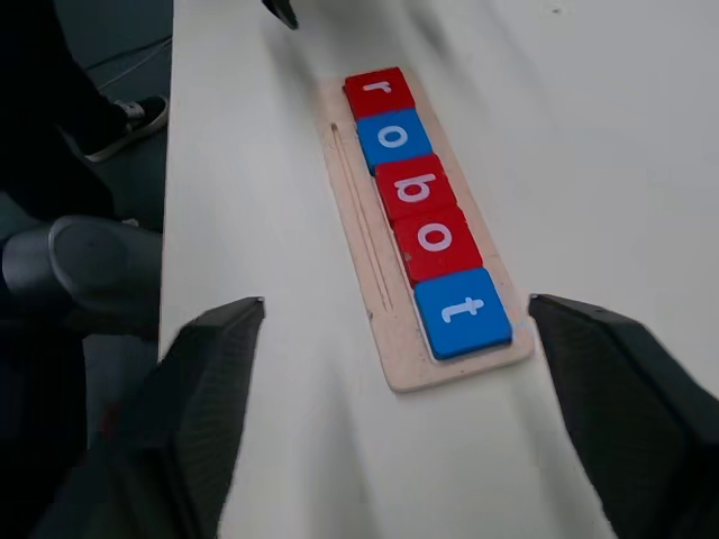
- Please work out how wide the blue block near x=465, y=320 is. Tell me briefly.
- The physical width of the blue block near x=465, y=320 comes out to 28 millimeters.
